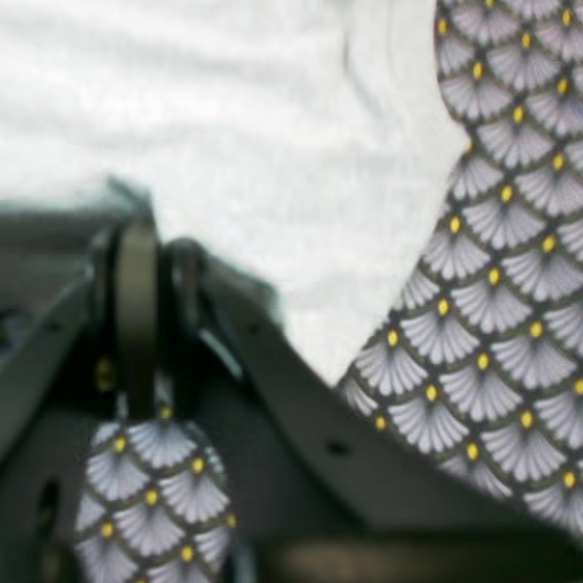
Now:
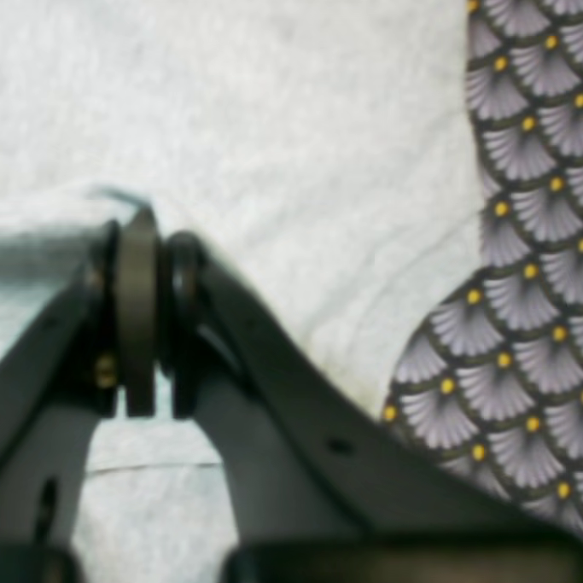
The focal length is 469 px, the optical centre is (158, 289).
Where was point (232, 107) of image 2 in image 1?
out of view
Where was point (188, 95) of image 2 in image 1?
out of view
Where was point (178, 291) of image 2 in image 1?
on the gripper
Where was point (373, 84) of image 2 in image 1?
out of view
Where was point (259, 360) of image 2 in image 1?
on the gripper
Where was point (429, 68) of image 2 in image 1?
out of view
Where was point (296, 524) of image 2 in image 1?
on the gripper
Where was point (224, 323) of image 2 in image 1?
on the gripper
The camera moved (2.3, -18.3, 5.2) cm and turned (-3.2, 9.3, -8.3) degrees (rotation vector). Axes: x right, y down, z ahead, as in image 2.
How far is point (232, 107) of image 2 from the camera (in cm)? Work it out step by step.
Same point in image 1: out of view, so can't triangulate
Depth by eye: about 19.5 cm
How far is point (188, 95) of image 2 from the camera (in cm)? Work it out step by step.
Same point in image 1: out of view, so can't triangulate
Depth by eye: about 19.4 cm
